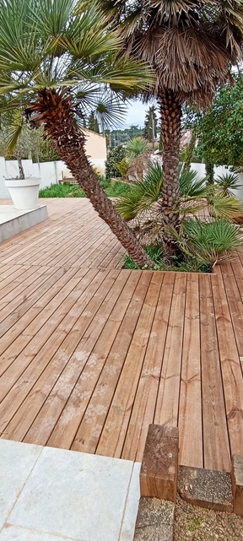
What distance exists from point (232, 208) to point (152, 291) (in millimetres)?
1572

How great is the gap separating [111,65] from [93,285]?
2.07m

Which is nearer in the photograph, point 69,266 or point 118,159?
point 69,266

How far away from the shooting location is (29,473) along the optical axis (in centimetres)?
150

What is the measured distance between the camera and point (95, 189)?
315 centimetres

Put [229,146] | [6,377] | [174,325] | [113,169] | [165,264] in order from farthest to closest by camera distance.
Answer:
[113,169], [229,146], [165,264], [174,325], [6,377]

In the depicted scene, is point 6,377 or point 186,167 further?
point 186,167

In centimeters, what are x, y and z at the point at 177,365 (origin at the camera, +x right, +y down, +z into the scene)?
(38, 63, 215)

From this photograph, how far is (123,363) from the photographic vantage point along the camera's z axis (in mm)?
2205

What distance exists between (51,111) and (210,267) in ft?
8.01

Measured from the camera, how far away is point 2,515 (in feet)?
4.39

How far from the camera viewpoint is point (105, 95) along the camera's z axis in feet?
9.81

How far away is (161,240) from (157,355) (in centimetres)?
206

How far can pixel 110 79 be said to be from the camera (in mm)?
2335

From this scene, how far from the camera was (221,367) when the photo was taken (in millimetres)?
2112

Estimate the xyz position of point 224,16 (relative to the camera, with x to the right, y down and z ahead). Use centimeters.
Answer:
(96, -235, 281)

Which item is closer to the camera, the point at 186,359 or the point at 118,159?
the point at 186,359

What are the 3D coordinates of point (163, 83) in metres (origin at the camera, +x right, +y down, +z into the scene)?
(0.41, -1.85, 3.03)

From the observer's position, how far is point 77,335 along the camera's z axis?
2550 millimetres

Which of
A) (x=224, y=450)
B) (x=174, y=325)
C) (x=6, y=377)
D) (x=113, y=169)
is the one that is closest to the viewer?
(x=224, y=450)

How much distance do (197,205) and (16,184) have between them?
398 cm

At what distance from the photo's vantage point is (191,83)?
300 centimetres

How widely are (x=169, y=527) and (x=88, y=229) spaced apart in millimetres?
5299
